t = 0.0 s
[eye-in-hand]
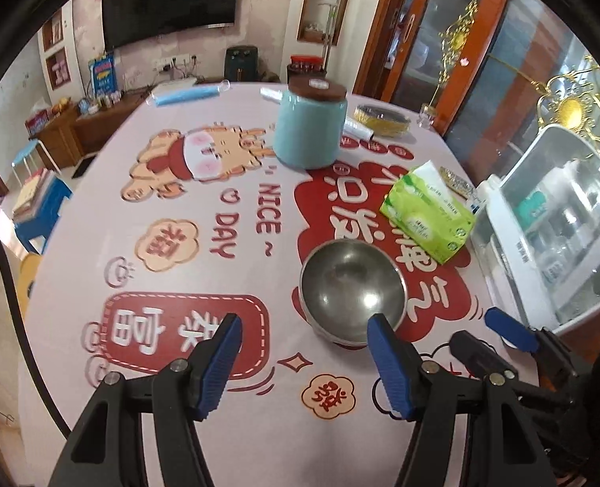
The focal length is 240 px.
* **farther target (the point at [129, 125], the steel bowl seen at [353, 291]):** The point at [129, 125]
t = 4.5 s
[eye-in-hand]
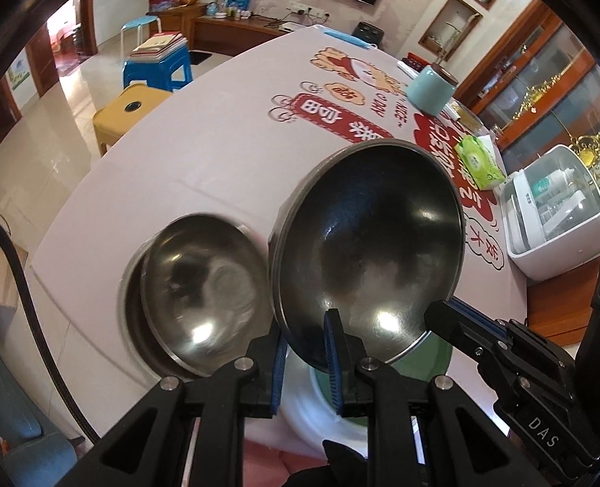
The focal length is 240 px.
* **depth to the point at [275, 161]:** 31.3 cm
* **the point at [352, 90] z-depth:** 45.7 cm
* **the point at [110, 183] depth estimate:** 23.6 cm
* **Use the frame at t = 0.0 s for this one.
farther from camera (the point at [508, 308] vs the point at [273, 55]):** The point at [273, 55]
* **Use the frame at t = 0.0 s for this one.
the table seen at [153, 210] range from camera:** 30.6 cm
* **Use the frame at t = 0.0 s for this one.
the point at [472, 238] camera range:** 35.5 cm
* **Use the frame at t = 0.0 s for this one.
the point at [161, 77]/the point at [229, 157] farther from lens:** The point at [161, 77]
